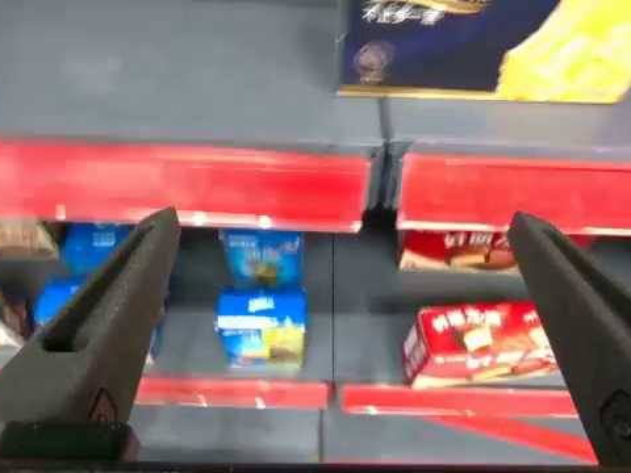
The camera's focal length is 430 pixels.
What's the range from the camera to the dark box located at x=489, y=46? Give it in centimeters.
Around 22.0 cm.
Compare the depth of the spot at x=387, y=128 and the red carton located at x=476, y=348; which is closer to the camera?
The spot at x=387, y=128.
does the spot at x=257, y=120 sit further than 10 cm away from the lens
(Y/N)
Y.
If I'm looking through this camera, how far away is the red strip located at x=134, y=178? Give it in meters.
Around 0.227 m.
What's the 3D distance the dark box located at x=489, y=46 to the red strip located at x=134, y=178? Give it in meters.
Around 0.197 m.
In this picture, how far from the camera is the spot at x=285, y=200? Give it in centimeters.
Around 23.5 cm.
